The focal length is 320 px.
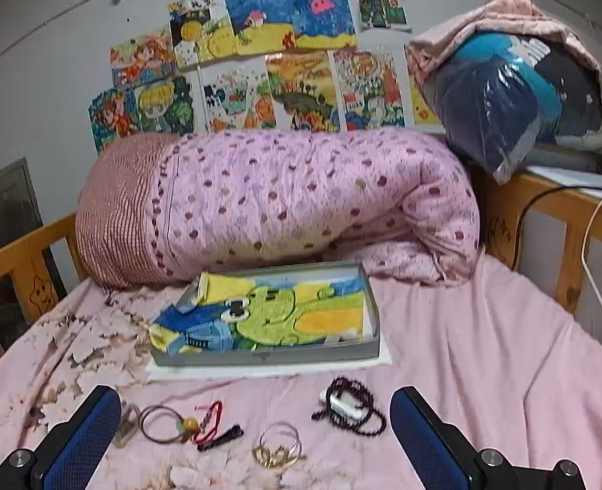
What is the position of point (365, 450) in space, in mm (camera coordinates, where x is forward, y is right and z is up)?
(284, 75, -209)

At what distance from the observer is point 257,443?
0.308 metres

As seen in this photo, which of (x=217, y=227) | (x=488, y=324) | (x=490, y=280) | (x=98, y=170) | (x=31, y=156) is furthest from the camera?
(x=31, y=156)

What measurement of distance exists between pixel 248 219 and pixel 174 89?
941mm

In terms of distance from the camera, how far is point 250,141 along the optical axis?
0.756 metres

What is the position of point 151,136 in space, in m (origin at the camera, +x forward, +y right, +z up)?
(0.892, -0.446, 0.356)

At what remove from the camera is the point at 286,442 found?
30.9 cm

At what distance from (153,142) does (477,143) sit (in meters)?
0.804

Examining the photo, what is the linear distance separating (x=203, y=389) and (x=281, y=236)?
12.61 inches

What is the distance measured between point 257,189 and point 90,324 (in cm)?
46.2

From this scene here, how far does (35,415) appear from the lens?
32.2cm

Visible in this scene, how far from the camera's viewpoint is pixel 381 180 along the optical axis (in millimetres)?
567

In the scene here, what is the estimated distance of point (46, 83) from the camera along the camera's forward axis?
1102mm

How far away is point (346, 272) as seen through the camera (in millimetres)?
642

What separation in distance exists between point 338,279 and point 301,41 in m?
1.056

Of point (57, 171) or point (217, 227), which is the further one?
point (57, 171)

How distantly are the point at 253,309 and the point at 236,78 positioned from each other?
103.5cm

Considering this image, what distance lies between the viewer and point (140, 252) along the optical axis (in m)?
0.663

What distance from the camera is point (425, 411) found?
8.6cm

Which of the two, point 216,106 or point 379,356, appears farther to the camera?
point 216,106

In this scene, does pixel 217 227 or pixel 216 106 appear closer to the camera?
pixel 217 227

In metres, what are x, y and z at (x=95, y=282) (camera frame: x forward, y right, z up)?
(0.737, -0.547, -0.085)

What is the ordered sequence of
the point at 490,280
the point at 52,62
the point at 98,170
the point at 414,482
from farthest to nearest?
the point at 52,62 > the point at 98,170 > the point at 490,280 > the point at 414,482
